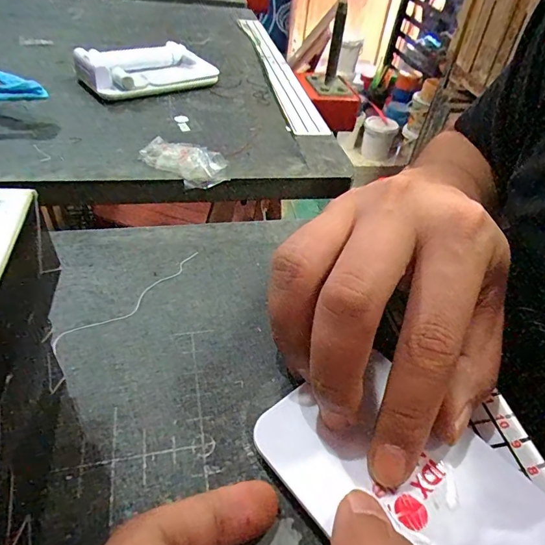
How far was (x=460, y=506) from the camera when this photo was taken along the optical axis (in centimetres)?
13.5

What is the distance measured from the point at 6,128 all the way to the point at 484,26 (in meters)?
1.248

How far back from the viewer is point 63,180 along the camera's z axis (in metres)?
0.252

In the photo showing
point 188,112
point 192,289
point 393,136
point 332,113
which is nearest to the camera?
point 192,289

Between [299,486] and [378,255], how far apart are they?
0.259 ft

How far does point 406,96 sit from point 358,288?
1.702m

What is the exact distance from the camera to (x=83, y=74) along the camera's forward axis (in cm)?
33.6

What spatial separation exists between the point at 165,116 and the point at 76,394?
0.778ft

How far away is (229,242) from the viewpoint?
0.751 ft

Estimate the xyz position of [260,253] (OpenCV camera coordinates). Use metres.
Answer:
(-0.007, -0.010, 0.225)

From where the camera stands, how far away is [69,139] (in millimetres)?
284

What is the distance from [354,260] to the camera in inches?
5.24

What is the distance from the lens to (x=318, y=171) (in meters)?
0.291

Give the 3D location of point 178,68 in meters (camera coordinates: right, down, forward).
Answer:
(-0.081, -0.177, 0.361)

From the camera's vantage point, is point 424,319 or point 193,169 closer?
point 424,319

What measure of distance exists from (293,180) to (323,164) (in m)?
0.030

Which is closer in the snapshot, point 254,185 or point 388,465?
point 388,465

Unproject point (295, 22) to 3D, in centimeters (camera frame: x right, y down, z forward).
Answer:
(14.5, -154.7, 256.5)

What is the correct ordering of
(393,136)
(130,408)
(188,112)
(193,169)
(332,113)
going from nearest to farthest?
(130,408), (193,169), (188,112), (332,113), (393,136)

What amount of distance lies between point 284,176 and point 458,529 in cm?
21.6

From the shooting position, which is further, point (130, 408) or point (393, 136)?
point (393, 136)

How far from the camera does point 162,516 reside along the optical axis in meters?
0.111

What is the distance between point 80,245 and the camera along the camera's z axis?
0.215 meters
